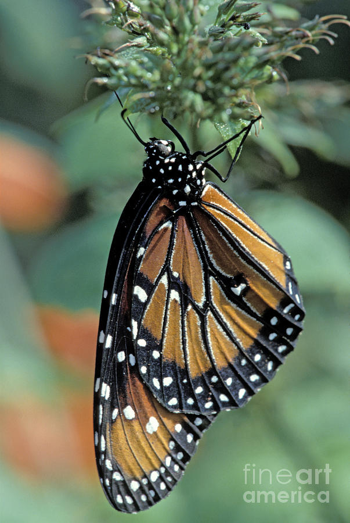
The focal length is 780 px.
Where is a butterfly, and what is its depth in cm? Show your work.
Pixel: (183, 322)
Edge pixels: (143, 508), (259, 116)
Apparent size = √((259 − 143)² + (508 − 116)²) = 409 px
True size ≈ 5.5 cm
Depth = focal length × true size ÷ apparent size = 780 × 5.5 ÷ 409 = 10.5 cm
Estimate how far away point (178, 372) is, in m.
0.10
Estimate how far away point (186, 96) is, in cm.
8.7
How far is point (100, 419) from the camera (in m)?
0.10
